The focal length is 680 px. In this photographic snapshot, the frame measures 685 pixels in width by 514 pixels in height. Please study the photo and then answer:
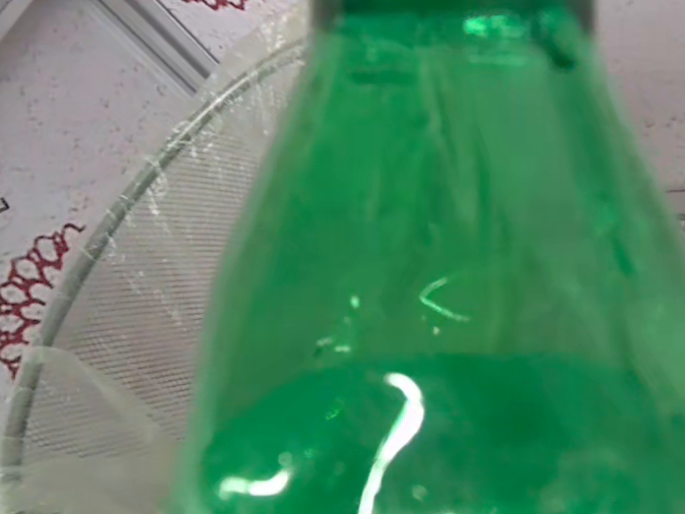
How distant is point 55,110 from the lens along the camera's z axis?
2.218ft

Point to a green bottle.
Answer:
[460,422]

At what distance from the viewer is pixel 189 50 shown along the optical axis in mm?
729

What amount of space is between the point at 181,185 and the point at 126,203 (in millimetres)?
32

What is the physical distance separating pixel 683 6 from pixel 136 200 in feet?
1.169

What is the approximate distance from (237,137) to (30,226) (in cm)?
31.7

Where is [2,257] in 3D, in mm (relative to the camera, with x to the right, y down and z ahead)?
(-281, 5, 648)

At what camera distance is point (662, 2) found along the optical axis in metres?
0.428

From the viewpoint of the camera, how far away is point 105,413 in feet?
1.279

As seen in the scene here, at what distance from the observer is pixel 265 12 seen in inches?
25.14

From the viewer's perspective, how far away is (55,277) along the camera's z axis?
0.675 metres

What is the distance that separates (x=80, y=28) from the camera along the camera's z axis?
0.691 meters

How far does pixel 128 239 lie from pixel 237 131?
87 millimetres

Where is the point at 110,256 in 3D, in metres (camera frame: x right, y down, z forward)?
(-0.129, 0.002, 0.427)

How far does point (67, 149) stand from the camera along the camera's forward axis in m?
0.684
